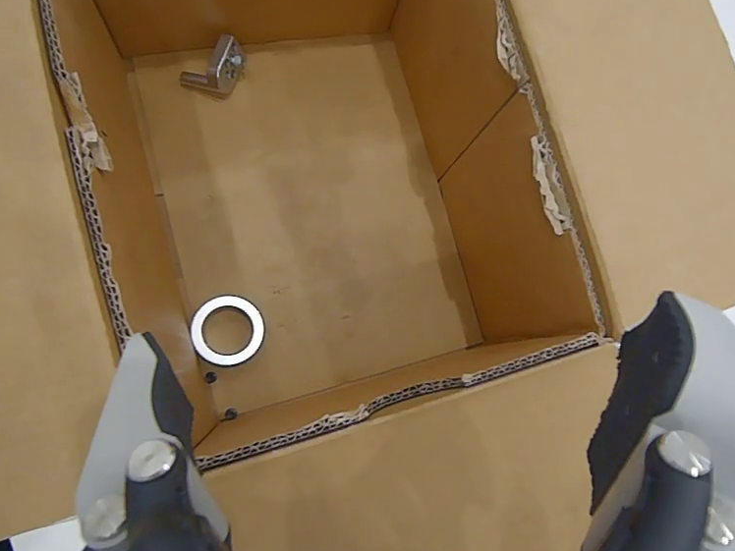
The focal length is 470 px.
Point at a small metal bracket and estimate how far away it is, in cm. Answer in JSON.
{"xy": [215, 70], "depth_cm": 34.1}
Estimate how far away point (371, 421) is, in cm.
21.4
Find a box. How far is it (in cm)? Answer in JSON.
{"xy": [643, 130], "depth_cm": 25.8}
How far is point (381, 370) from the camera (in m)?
0.370
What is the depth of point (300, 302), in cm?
36.1
